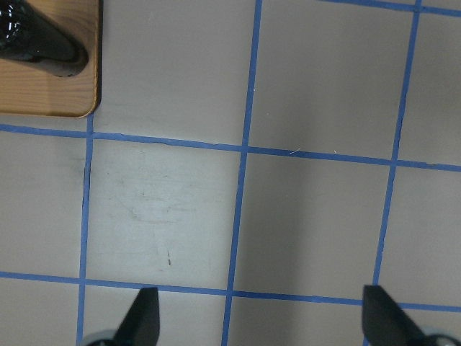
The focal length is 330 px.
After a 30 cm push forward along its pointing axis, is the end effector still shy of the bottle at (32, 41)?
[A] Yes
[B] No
[B] No

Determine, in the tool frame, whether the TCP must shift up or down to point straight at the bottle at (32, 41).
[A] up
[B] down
[A] up

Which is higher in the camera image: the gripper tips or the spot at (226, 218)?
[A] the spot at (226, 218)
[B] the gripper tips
[A] the spot at (226, 218)

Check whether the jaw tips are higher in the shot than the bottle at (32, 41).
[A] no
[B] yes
[A] no

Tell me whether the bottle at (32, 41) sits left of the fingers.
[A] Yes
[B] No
[A] Yes

